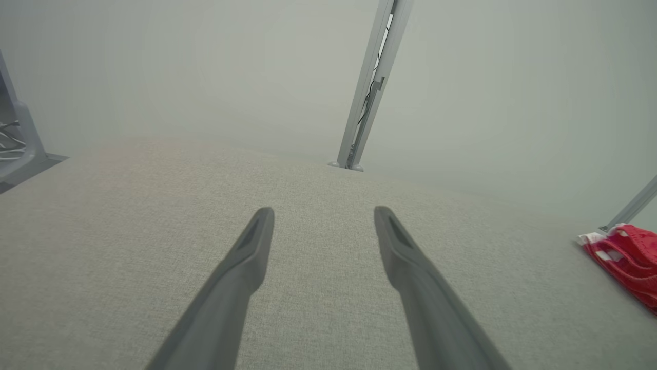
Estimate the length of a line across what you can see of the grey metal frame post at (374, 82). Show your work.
Real size ≈ 6.8 cm
Edge pixels: (359, 78), (384, 86)
Size in the image = √((384 − 359)² + (86 − 78)²) = 26 px
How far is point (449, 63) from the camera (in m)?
0.610
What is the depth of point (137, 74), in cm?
62.9
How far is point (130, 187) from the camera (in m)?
0.302
